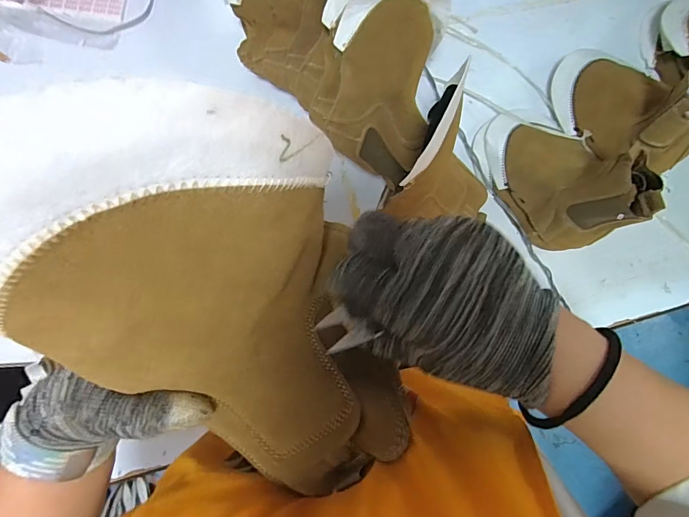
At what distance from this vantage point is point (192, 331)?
0.629ft

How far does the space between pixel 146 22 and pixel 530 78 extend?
0.661m

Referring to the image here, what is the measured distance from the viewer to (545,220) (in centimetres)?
57.4

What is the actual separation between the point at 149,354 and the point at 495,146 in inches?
23.20

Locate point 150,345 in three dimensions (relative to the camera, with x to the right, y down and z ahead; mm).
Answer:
(-83, 38, 187)

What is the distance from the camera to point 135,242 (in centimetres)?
14.8

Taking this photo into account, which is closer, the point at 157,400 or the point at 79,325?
the point at 79,325

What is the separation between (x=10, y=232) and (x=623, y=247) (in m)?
0.746

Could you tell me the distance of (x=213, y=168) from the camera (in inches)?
5.61

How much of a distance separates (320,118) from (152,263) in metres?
0.449

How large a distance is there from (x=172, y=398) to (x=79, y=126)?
15.1cm

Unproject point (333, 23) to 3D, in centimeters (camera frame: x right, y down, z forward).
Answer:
(-1.2, -29.8, 51.6)

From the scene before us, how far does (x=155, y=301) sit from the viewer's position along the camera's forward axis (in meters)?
0.170

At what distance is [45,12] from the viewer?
2.333 ft

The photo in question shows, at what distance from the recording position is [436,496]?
19.9 cm

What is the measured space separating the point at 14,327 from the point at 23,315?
1.0 centimetres

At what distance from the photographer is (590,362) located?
0.201 meters

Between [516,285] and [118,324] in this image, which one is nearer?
[118,324]

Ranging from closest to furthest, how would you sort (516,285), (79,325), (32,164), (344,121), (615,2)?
(32,164) → (79,325) → (516,285) → (344,121) → (615,2)

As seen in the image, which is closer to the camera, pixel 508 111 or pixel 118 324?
pixel 118 324

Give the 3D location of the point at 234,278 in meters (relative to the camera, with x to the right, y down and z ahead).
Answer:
(-0.047, 0.009, 0.185)

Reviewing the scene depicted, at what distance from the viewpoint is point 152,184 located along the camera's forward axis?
0.446ft

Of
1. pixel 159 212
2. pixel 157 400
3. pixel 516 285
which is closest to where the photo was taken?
pixel 159 212
